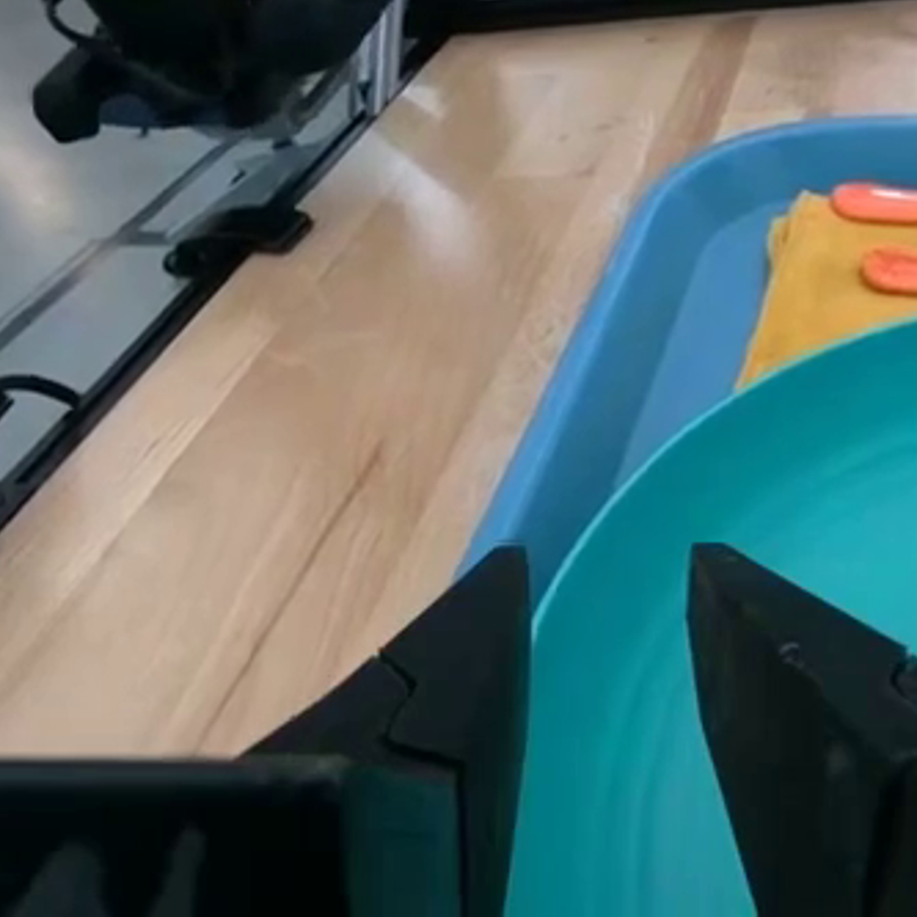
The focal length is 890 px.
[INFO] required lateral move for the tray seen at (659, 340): right
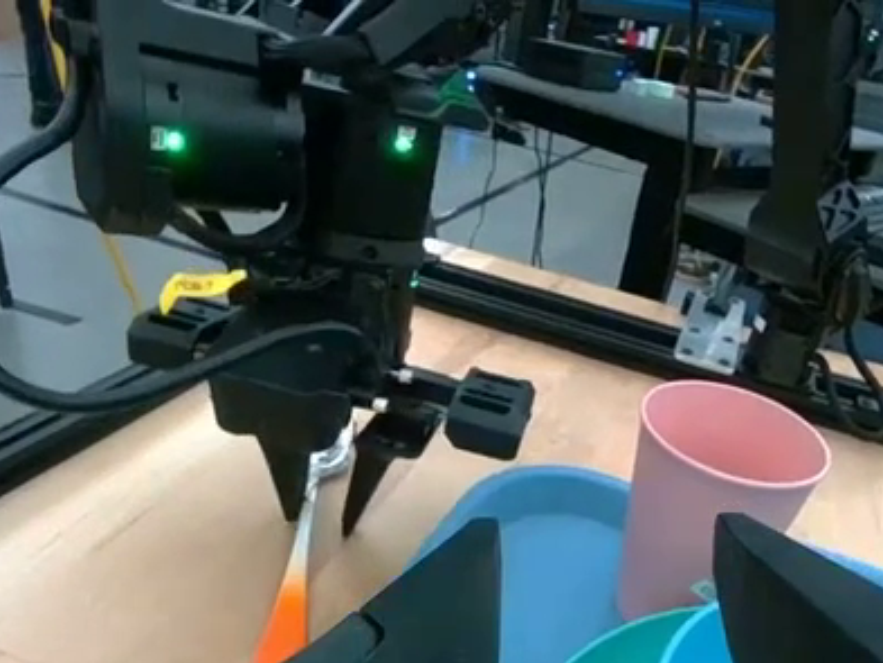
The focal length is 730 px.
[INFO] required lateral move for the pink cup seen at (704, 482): right
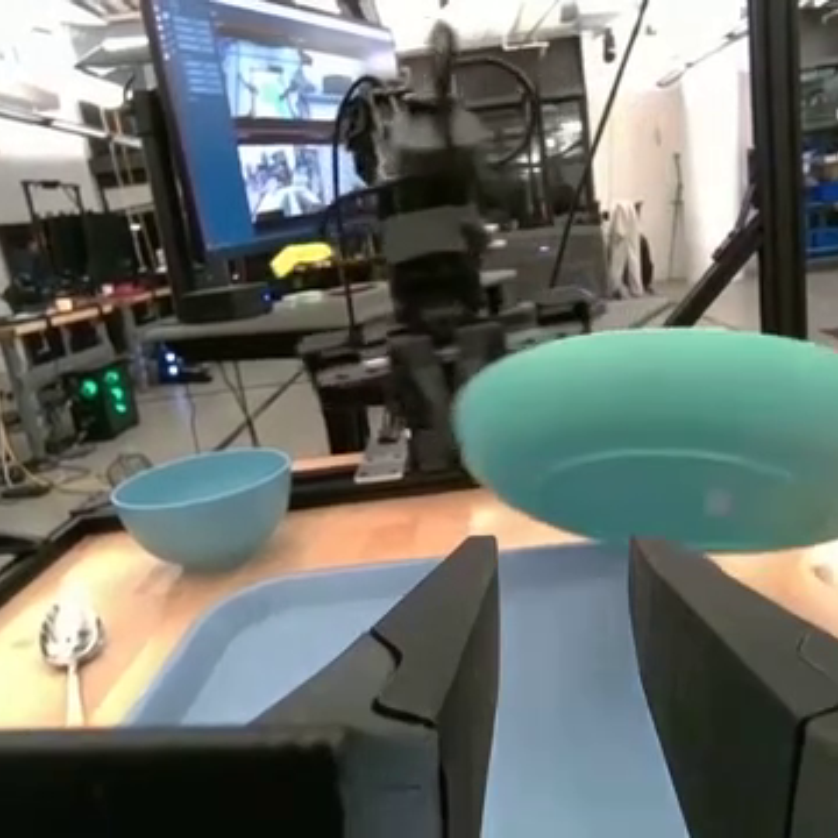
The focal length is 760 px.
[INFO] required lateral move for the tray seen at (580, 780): right
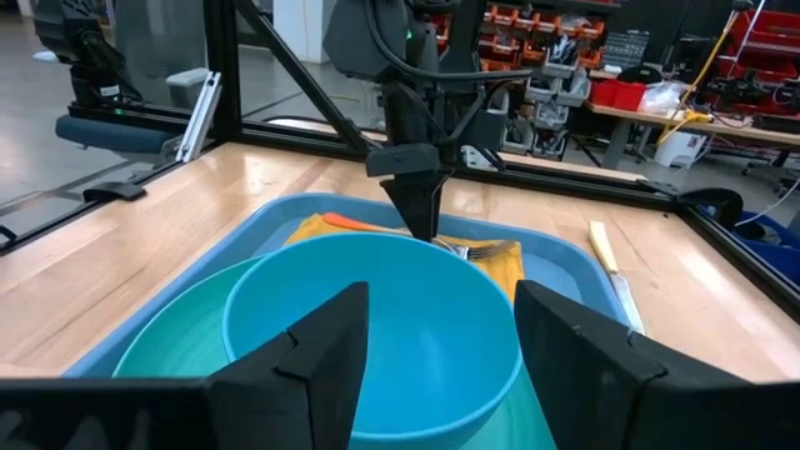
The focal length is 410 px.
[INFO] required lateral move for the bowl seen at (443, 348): right
